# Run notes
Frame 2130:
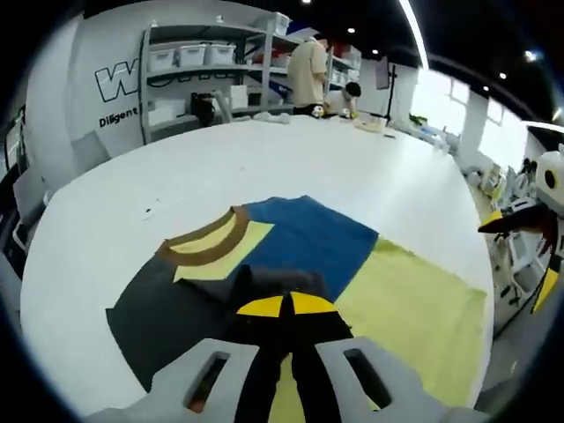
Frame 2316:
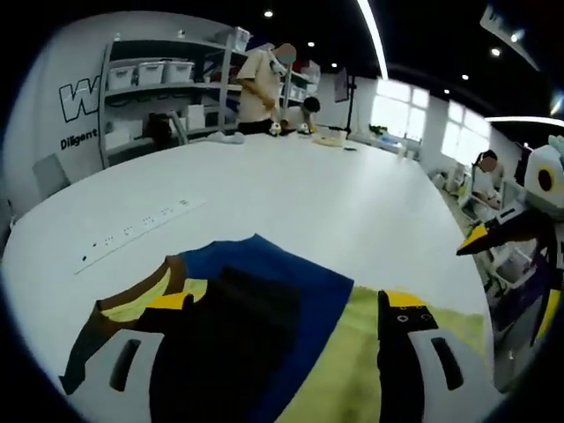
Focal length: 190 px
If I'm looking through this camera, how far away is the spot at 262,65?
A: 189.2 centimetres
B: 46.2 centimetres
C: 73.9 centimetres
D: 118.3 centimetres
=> D
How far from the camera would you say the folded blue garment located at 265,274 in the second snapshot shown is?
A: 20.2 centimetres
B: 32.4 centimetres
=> A
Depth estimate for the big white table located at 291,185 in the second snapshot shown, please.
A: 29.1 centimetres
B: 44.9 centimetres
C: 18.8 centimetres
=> B
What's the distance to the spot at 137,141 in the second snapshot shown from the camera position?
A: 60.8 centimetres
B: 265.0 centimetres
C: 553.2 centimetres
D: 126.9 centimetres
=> D
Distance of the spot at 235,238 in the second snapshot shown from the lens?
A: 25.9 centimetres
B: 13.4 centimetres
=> A
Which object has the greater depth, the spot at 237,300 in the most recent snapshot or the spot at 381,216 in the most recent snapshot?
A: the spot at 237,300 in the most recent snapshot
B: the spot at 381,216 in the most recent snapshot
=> B
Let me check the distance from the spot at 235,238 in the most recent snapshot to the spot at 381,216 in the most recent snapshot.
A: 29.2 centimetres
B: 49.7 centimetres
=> A
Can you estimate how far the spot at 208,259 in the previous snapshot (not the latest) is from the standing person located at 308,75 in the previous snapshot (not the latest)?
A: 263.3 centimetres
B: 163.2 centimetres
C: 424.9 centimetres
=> B
